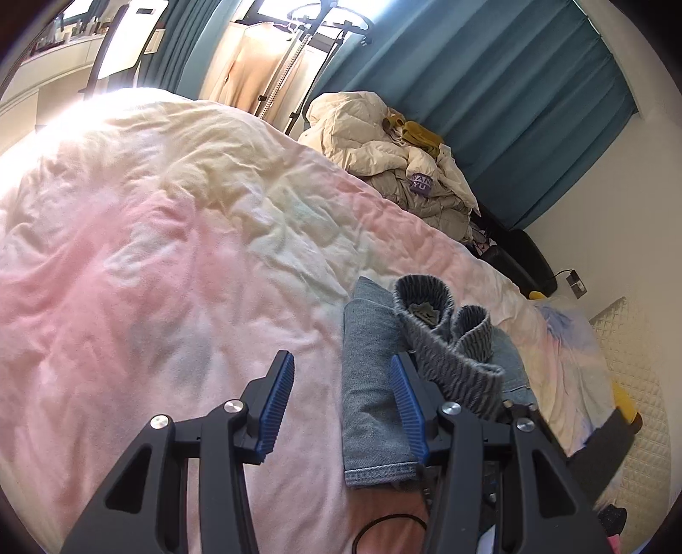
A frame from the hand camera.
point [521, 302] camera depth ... 698mm.
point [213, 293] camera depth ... 219mm.
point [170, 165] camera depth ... 249mm.
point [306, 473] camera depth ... 171mm.
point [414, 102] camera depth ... 1099mm.
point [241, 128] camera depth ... 340mm.
